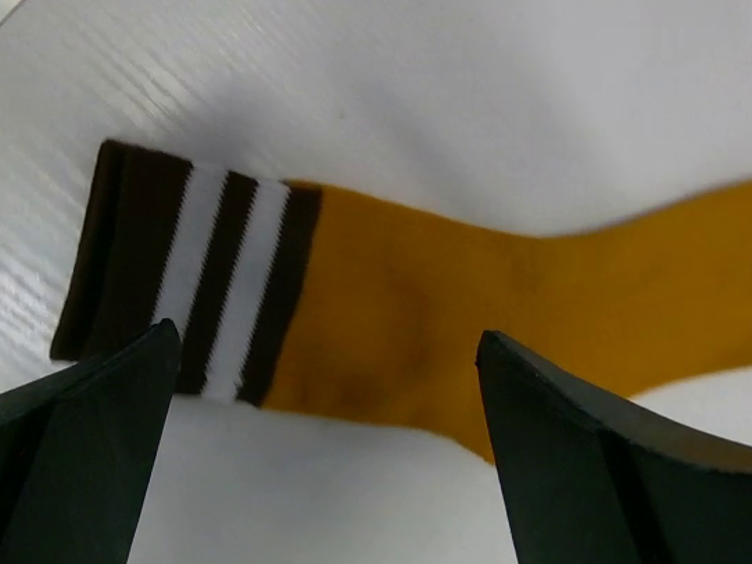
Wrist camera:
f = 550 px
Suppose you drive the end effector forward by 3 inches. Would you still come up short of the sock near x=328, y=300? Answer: No
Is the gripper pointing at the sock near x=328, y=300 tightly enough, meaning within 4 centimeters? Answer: Yes
